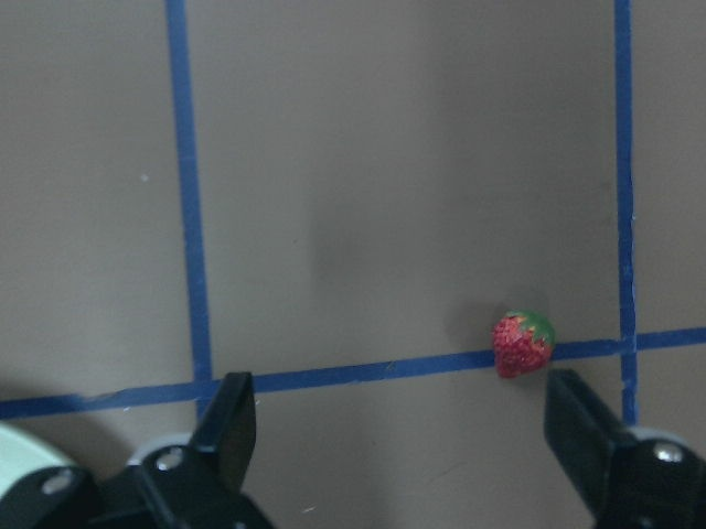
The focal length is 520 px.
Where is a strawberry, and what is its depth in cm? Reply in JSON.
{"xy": [523, 336], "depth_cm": 26.1}
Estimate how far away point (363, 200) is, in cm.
27.3
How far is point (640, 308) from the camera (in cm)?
29.4
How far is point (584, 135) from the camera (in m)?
0.28
